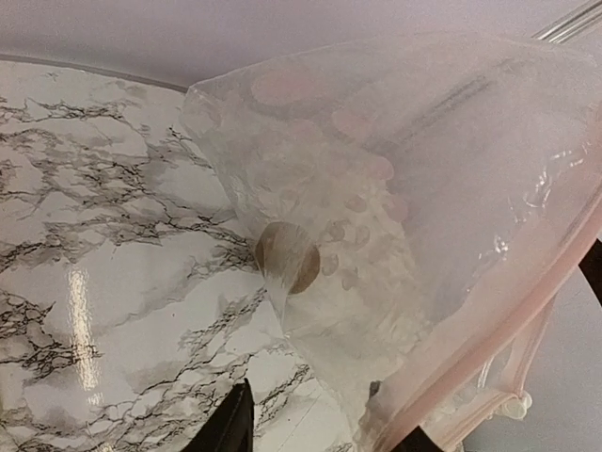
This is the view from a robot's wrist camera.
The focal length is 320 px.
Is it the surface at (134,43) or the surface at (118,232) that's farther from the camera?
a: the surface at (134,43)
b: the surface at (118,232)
a
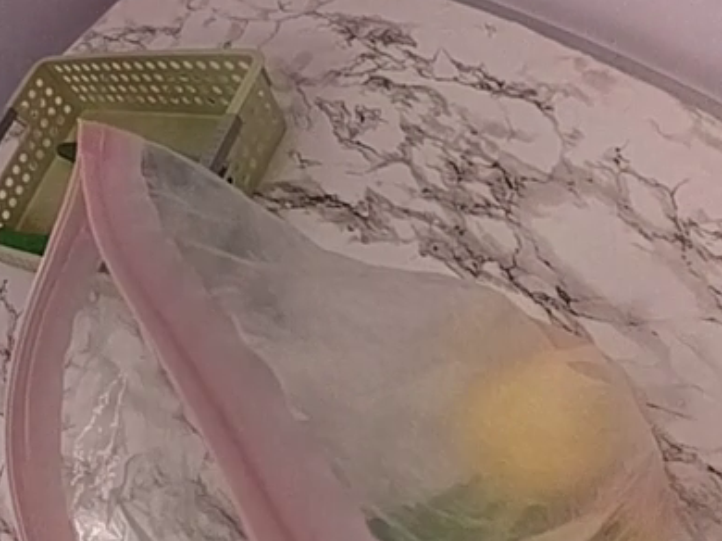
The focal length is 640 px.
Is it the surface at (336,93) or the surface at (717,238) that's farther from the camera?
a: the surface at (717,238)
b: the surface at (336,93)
b
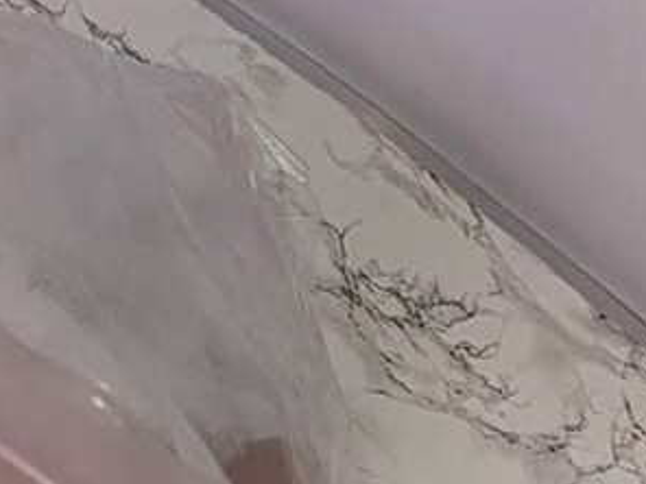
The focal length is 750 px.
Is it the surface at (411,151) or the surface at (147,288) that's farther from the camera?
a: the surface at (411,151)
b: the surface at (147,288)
a
